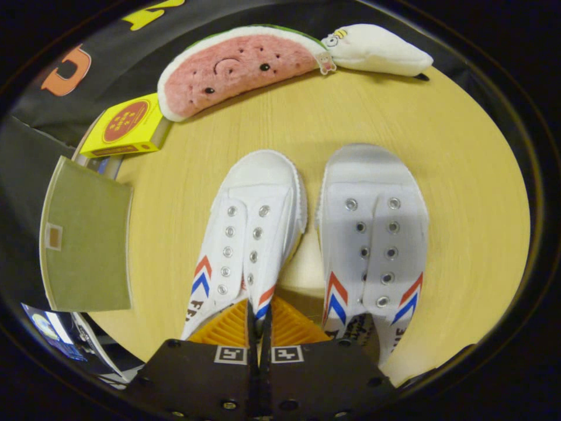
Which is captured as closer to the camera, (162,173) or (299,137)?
(299,137)

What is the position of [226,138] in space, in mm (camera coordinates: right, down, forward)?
(-69, -109, 222)

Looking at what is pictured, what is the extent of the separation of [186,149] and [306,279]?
0.835ft

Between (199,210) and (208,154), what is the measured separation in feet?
0.289

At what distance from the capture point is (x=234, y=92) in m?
0.222

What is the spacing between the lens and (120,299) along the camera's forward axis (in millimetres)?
191

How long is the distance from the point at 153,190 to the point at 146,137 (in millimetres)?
116

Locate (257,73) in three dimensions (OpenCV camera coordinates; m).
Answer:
(-0.025, -0.216, 0.189)

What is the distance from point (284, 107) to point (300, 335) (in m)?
0.264

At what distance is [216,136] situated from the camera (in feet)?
0.755

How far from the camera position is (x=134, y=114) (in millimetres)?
258

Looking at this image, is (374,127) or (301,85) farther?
(301,85)

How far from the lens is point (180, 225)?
0.204 meters

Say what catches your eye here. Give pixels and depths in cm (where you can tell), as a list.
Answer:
- watermelon-slice plush [235,66]
- white plush [380,49]
- round wooden table [457,192]
- yellow carton [126,126]: 25.2 cm

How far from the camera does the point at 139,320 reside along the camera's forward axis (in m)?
0.185

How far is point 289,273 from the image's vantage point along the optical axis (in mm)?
163

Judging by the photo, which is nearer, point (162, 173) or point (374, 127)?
point (374, 127)

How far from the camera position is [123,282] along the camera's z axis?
209mm
